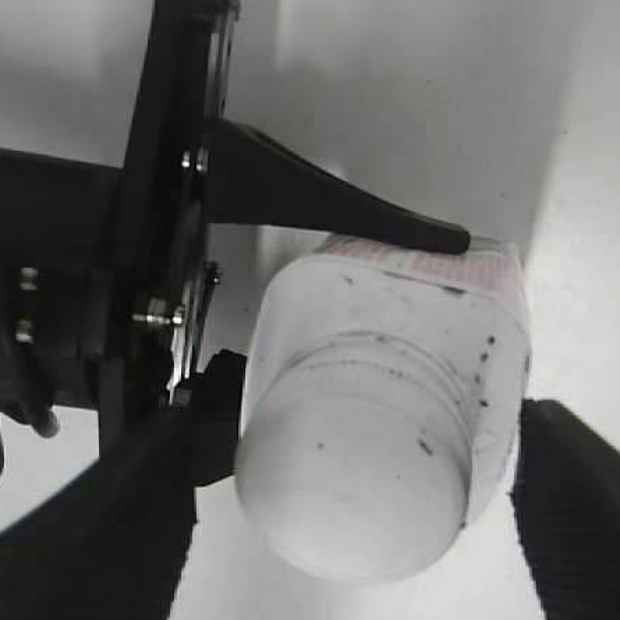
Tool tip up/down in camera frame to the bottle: up
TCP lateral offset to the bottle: right: 0.6 cm
